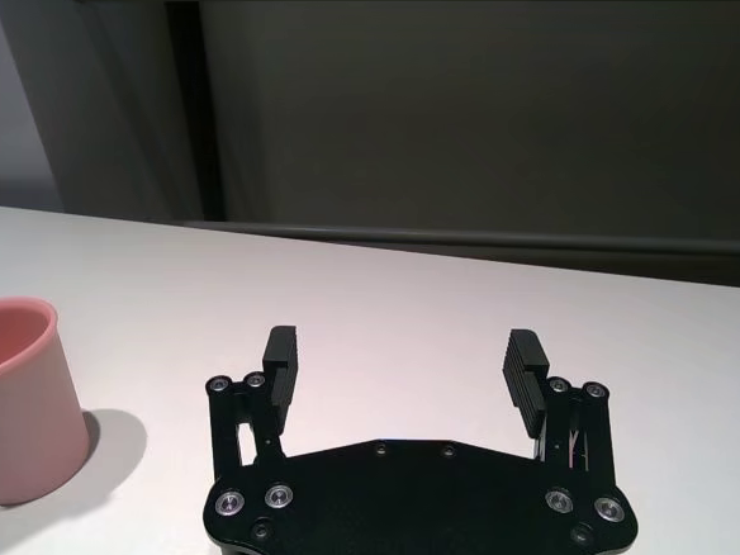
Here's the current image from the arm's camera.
Input: What depth does the camera see the cup at <13, 394> at in centimeters?
Output: ~21.0 cm
Input: Quick one: depth of the point at <532, 294> in centimeters?
Output: ~40.7 cm
Input: Estimate the camera's range to the point at <46, 43>. Use centimeters.
Output: ~57.5 cm
Input: Along the viewing direction, how far away is the point at <41, 270> in centimeters?
Output: ~43.9 cm
Input: What's the distance to the point at <369, 157> from the camera position in centimeters?
Output: ~90.7 cm
Input: Depth order question: does the point at <128, 56> come after the point at <593, 539> going away from the camera?
Output: Yep
Input: Distance from the cup at <13, 394> to the point at <126, 508> in centimeters?
Output: ~7.7 cm
Input: If I'm looking through this camera, how far away is the point at <126, 508> in centimeters?
Output: ~24.0 cm
